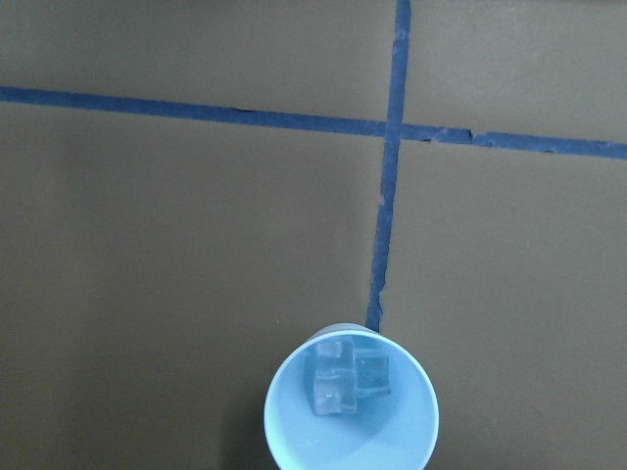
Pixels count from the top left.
(1) Roughly how far is point (115, 234) from point (460, 401) in the actual scene?
Solution: Best guess: 9.4 inches.
(2) Roughly how far is point (490, 89) from point (405, 16) in the actual scene?
Solution: Best guess: 2.8 inches.
(3) Roughly how far is point (278, 232) from point (188, 165) in the actual scene?
Solution: Best guess: 2.8 inches.
(4) Distance of point (460, 401) from the lens?
Solution: 11.0 inches from the camera.
(5) Where along the depth axis is point (85, 107), counting from the camera?
Solution: Depth: 11.4 inches.
